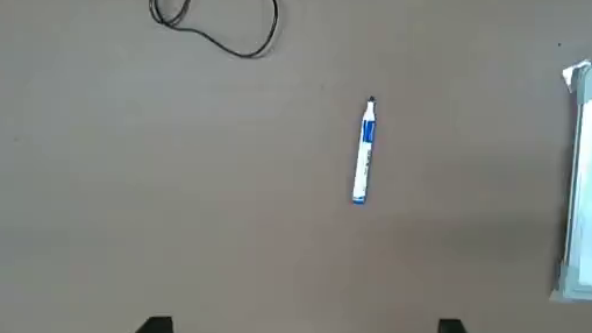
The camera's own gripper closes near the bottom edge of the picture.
the marker at pixel (368, 120) horizontal offset from tool tip	Right 0.046 m.
Wrist camera up/down from the tool axis toward the marker at pixel (368, 120)	Up.
gripper advance needed to reach the marker at pixel (368, 120)	0.429 m.
